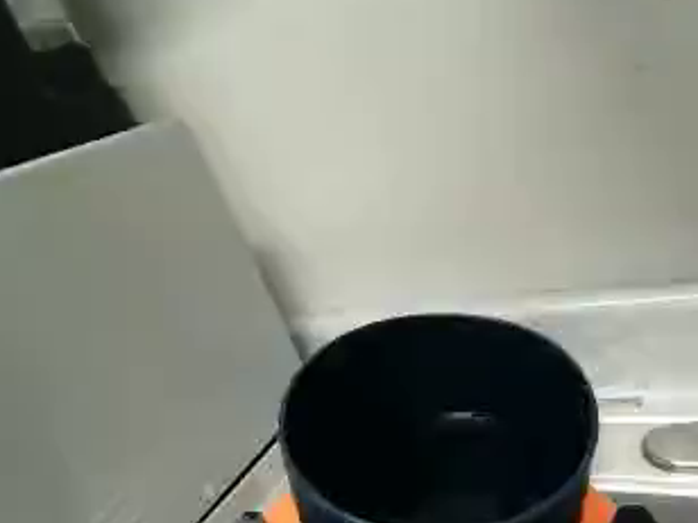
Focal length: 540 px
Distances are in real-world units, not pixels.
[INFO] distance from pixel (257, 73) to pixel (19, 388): 334mm
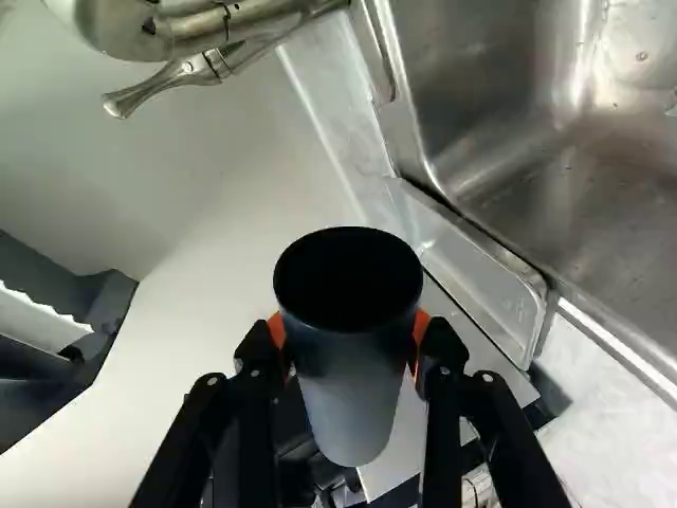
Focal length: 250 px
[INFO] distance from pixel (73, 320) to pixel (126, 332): 297mm
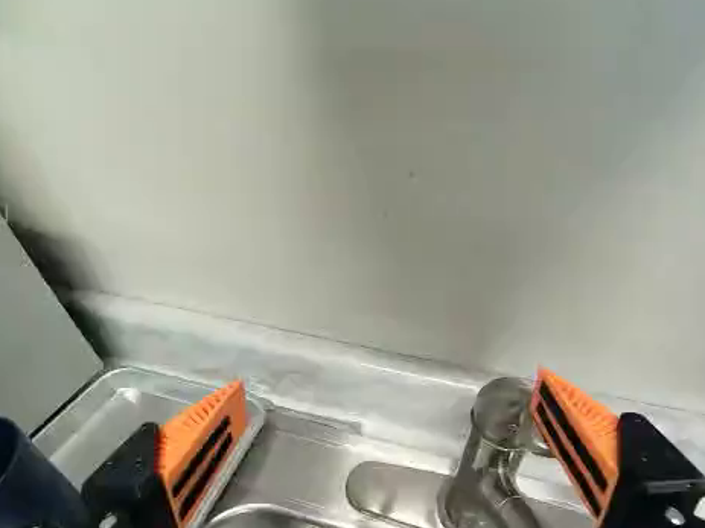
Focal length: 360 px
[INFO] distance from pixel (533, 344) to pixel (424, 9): 285mm
